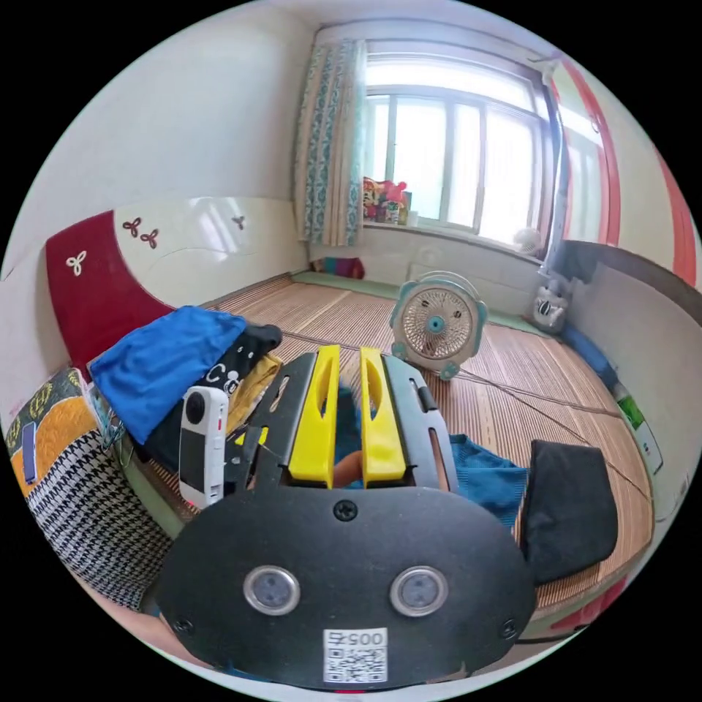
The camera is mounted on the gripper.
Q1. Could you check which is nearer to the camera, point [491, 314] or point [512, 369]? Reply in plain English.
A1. When point [491, 314] and point [512, 369] are compared by distance to the camera, the closer is point [512, 369].

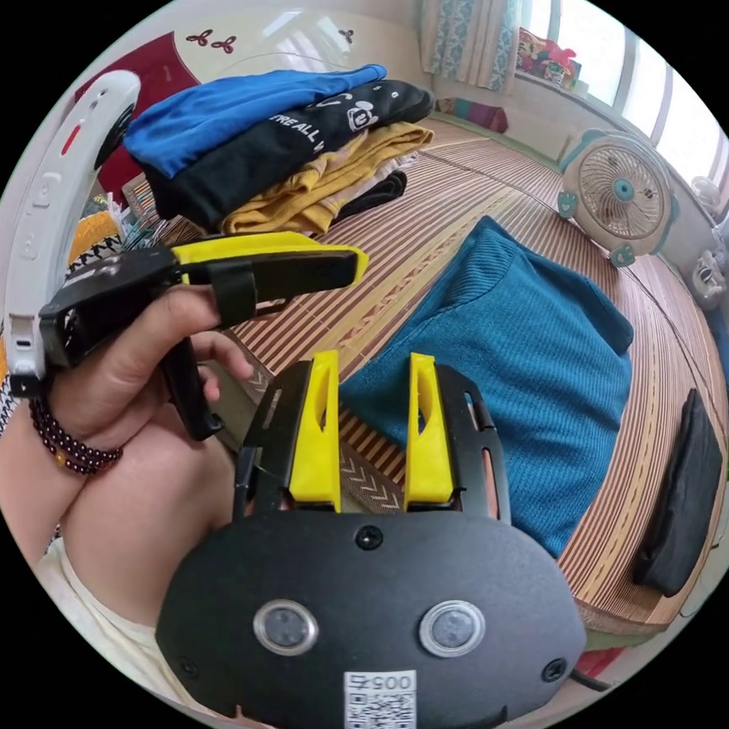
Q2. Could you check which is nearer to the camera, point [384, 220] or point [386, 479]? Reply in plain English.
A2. When point [384, 220] and point [386, 479] are compared by distance to the camera, the closer is point [386, 479].

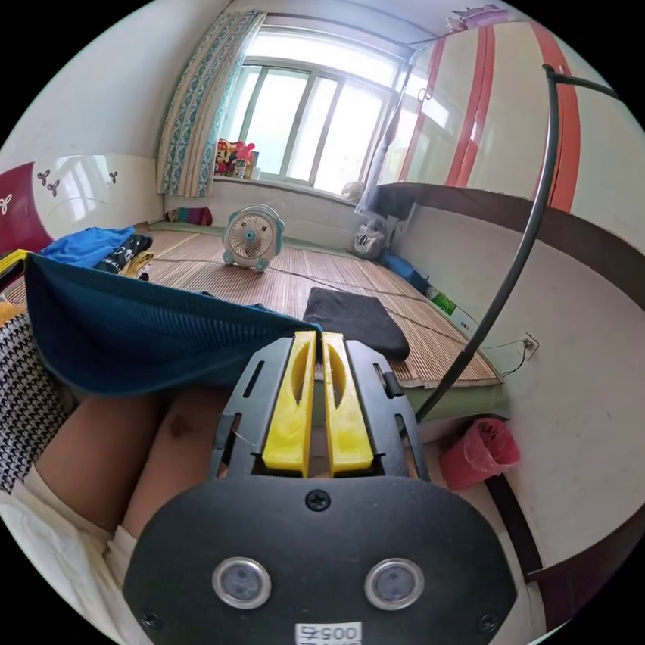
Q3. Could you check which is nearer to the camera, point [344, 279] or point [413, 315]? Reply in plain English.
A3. When point [344, 279] and point [413, 315] are compared by distance to the camera, the closer is point [413, 315].

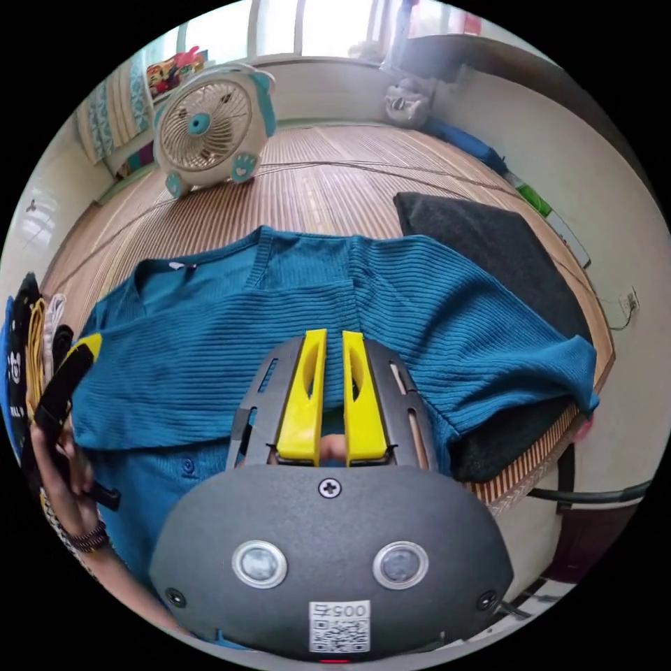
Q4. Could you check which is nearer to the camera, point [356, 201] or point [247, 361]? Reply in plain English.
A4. When point [356, 201] and point [247, 361] are compared by distance to the camera, the closer is point [247, 361].

